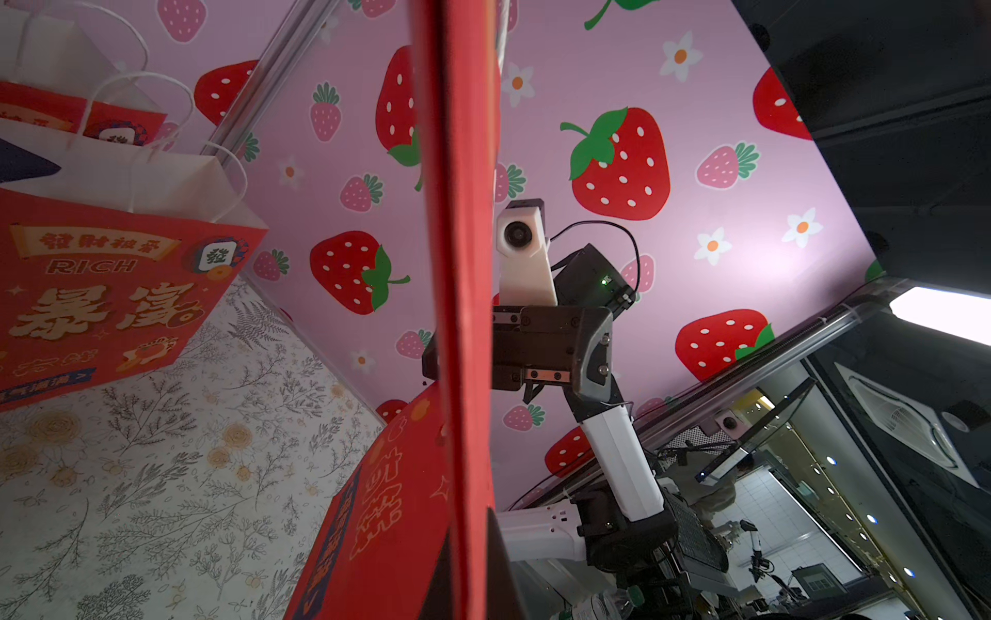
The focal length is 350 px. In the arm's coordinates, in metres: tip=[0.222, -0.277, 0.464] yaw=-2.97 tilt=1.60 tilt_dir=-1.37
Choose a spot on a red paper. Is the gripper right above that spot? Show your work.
Red paper: at (115, 282)
Where the gripper would land: (415, 569)
Error right in the picture ≈ -0.239 m
Error up in the picture ≈ 0.250 m
Picture right, in the arm's axes = (cos(yaw), sin(yaw)) = (cos(-2.97), sin(-2.97)) = (-0.985, -0.171)
Picture up, in the arm's axes = (-sin(yaw), cos(yaw)) = (0.171, -0.985)
Move = error right × picture right + error up × picture up = -0.239 × (-0.985, -0.171) + 0.250 × (0.171, -0.985) = (0.278, -0.205) m
New position = tip + move = (0.222, -0.277) + (0.278, -0.205) = (0.500, -0.482) m
Length of the move = √(0.278² + (-0.205)²) = 0.345 m
Lined up (within 0.02 m)? 0.345 ≥ 0.02, so no
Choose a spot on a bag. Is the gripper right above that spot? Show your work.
Bag: at (132, 233)
Where the gripper would land: (415, 569)
Error right in the picture ≈ -0.239 m
Error up in the picture ≈ 0.241 m
Picture right, in the arm's axes = (cos(yaw), sin(yaw)) = (cos(-2.97), sin(-2.97)) = (-0.985, -0.171)
Picture up, in the arm's axes = (-sin(yaw), cos(yaw)) = (0.171, -0.985)
Move = error right × picture right + error up × picture up = -0.239 × (-0.985, -0.171) + 0.241 × (0.171, -0.985) = (0.277, -0.197) m
New position = tip + move = (0.222, -0.277) + (0.277, -0.197) = (0.499, -0.474) m
Length of the move = √(0.277² + (-0.197)²) = 0.340 m
Lined up (within 0.02 m)? 0.340 ≥ 0.02, so no
